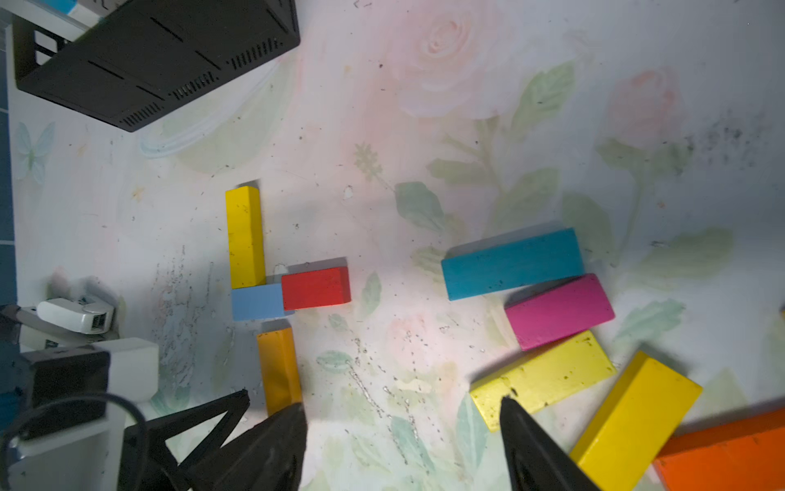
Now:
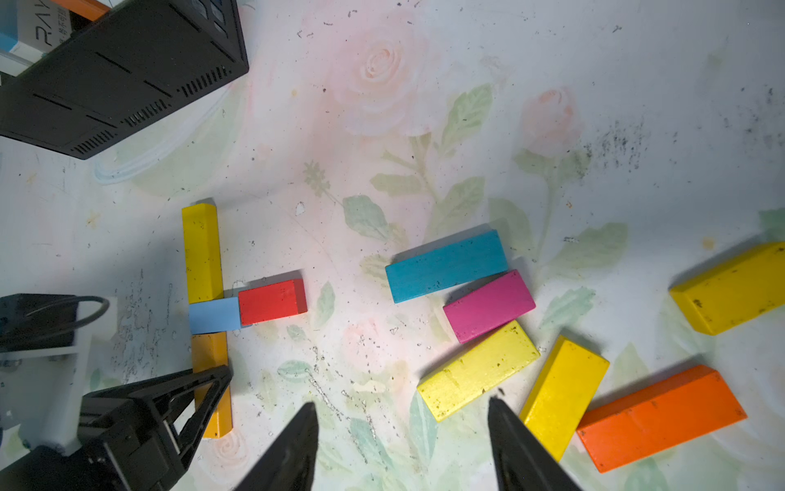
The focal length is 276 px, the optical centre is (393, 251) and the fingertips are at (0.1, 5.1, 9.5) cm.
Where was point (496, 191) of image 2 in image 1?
[573, 185]
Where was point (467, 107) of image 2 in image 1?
[543, 88]
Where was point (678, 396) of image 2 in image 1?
out of view
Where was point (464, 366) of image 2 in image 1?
[525, 376]
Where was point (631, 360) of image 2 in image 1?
[725, 387]
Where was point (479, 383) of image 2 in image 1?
[542, 395]
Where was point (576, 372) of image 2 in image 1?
[660, 395]
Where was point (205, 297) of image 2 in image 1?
[248, 283]
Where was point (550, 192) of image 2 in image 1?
[639, 189]
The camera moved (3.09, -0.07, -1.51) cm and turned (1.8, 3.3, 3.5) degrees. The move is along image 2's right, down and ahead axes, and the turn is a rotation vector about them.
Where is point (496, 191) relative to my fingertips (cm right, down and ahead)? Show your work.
Match in image 1: (573, 185)
Lens distortion: small
Corrected for the turn = (573, 185) rotated by (-1.8, -3.3, -3.5) degrees = (546, 186)
Parallax in x = 546 − 496 = 50 px
Pixels from centre = 546 − 393 = 153 px
Depth = (focal length × move right − pixels from centre × move ahead) / parallax = (276 × 3.09 − 153 × (-1.51)) / 50 = (852.84 − (-231.03)) / 50 = 1083.87 / 50 = 21.7 cm
Right of the camera ≈ 8.1 cm
Down from the camera ≈ -4.4 cm
From the fingertips = (right, down, depth) − fingertips = (8.1, -4.4, 21.7) − (0.1, 5.1, 9.5) = (8.0, -9.5, 12.2) cm
Is that point where the fingertips would close? no
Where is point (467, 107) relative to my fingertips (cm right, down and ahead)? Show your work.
Match in image 1: (543, 88)
Lens distortion: small
Corrected for the turn = (543, 88) rotated by (-1.8, -3.3, -3.5) degrees = (511, 96)
Parallax in x = 511 − 467 = 44 px
Pixels from centre = 511 − 393 = 118 px
Depth = (focal length × move right − pixels from centre × move ahead) / parallax = (276 × 3.09 − 118 × (-1.51)) / 44 = (852.84 − (-178.18)) / 44 = 1031.02 / 44 = 23.4 cm
Right of the camera ≈ 6.2 cm
Down from the camera ≈ -11.4 cm
From the fingertips = (right, down, depth) − fingertips = (6.2, -11.4, 23.4) − (0.1, 5.1, 9.5) = (6.1, -16.5, 13.9) cm
Is that point where the fingertips would close? no
